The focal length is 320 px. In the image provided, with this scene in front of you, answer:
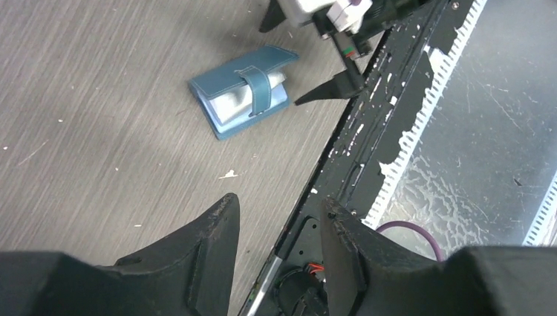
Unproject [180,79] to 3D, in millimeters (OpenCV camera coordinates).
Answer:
(-112, -90, 368)

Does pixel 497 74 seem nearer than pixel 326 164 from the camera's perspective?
No

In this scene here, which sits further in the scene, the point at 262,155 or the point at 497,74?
the point at 497,74

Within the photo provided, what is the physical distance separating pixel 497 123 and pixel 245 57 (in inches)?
17.72

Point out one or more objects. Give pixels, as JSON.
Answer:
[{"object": "card holder", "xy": [244, 102]}]

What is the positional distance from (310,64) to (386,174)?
0.197 metres

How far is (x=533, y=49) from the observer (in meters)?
0.552

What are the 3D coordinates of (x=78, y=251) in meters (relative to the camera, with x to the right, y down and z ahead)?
(-0.221, 0.104, 0.354)

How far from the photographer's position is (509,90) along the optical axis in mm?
545

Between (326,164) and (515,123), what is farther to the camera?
(515,123)

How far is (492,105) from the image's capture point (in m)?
0.535

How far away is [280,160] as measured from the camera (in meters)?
0.421

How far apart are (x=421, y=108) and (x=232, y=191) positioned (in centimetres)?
31.0

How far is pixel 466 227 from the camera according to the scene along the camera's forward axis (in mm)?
547

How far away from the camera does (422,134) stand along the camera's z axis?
0.492 meters

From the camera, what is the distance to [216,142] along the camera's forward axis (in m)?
0.391

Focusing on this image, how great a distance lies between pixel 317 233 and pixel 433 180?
0.218 m

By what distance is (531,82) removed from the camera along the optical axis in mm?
560
